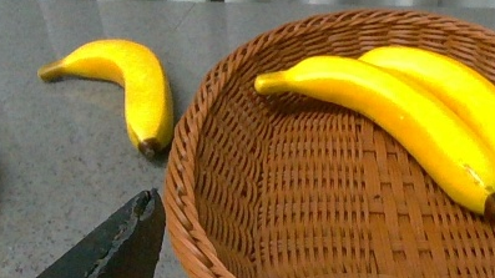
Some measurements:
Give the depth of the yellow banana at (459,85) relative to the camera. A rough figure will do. 36 cm.
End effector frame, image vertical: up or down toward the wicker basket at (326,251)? Down.
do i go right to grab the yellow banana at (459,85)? Yes.
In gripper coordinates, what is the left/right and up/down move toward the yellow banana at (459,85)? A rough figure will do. Right: 10 cm, down: 11 cm.
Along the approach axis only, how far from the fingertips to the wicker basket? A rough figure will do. 12 cm.
